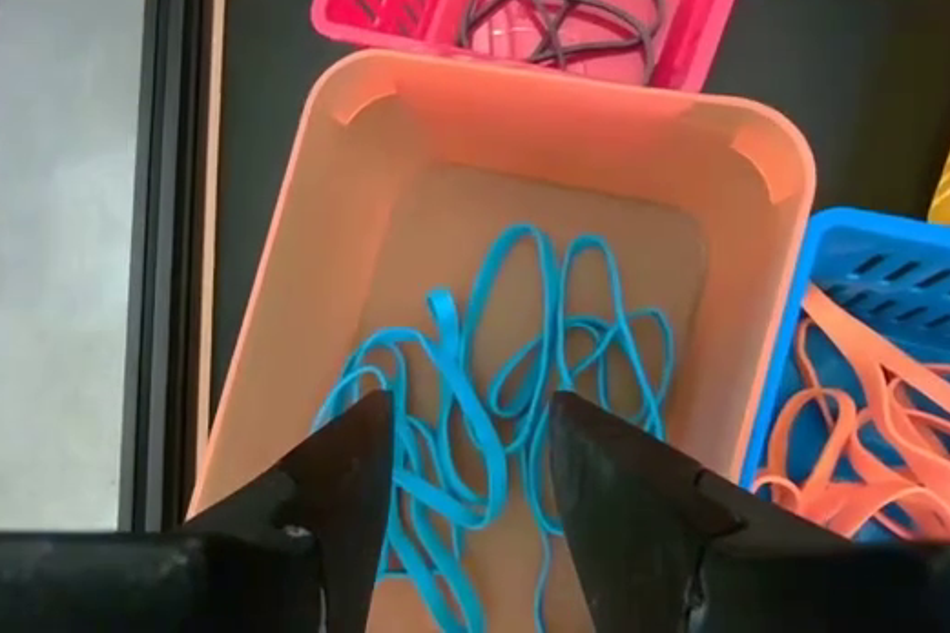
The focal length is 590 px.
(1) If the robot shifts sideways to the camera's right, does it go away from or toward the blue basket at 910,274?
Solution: toward
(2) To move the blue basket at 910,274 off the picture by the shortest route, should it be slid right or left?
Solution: right
